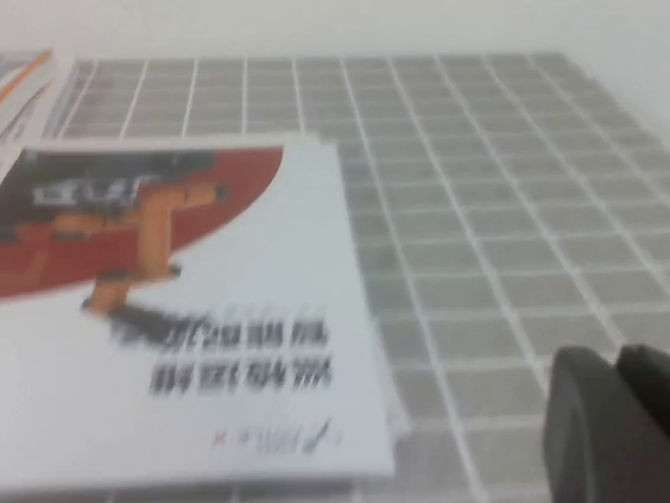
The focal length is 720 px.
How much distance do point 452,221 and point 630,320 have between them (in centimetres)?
12.8

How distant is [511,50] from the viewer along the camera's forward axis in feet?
2.494

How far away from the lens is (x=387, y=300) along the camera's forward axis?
39.2 cm

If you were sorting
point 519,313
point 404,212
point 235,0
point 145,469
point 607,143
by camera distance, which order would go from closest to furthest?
point 145,469, point 519,313, point 404,212, point 607,143, point 235,0

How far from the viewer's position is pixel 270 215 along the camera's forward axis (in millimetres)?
424

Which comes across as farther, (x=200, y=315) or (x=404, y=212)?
(x=404, y=212)

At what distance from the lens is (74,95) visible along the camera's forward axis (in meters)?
0.634

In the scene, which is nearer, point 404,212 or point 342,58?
point 404,212

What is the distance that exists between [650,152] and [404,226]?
0.761 ft

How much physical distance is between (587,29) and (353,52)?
0.783ft

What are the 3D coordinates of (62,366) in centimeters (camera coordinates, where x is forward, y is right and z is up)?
(31.1, -11.8, -5.0)

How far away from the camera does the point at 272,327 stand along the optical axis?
336 millimetres

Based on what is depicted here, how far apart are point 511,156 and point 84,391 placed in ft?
1.224

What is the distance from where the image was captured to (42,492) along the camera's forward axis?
10.17 inches

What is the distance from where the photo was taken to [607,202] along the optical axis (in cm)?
49.5

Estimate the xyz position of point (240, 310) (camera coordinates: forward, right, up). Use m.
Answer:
(0.346, -0.046, -0.029)

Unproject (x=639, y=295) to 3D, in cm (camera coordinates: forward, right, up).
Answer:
(40.5, 17.0, -2.5)

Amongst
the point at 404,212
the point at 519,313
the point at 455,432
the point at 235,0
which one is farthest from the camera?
the point at 235,0

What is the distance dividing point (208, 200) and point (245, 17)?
0.337 m

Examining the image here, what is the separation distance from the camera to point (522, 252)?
43.9 cm

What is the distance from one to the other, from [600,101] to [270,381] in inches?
18.57

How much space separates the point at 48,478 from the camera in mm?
262

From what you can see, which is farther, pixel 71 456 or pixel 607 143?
pixel 607 143
